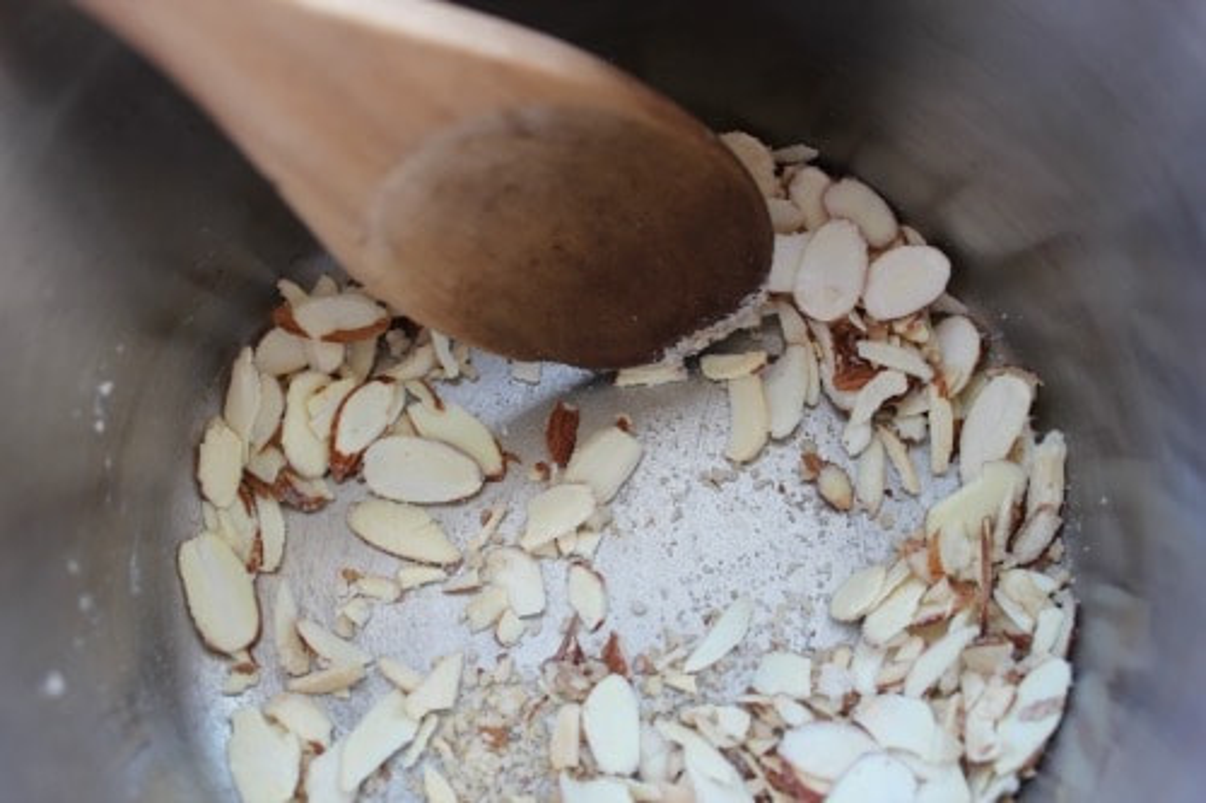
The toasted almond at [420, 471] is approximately 1 centimetre in width.
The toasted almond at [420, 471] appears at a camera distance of 38 centimetres.
